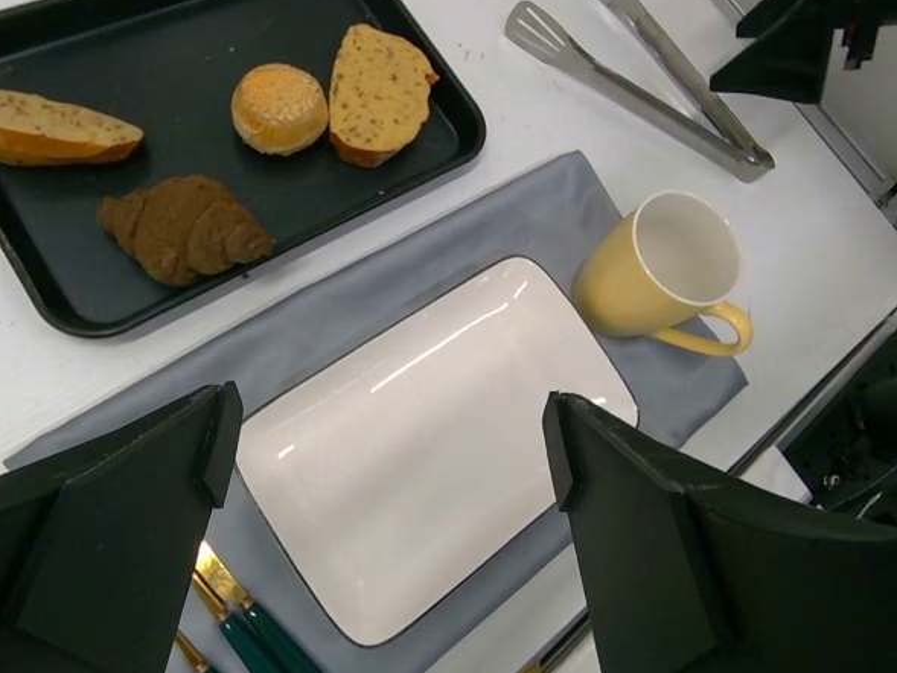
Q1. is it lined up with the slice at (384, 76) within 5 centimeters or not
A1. No.

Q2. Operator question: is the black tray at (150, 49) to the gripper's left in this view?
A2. Yes.

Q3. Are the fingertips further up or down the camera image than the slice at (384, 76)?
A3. The fingertips are further down in the camera image.

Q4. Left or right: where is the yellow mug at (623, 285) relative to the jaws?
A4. My answer: right.

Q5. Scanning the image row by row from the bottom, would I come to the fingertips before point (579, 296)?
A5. Yes.

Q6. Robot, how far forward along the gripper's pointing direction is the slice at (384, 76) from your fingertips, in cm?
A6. About 36.0 centimeters.

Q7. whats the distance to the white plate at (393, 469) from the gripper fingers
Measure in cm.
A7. It measures 23.4 centimeters.

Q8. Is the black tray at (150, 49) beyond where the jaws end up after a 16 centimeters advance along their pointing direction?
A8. Yes.

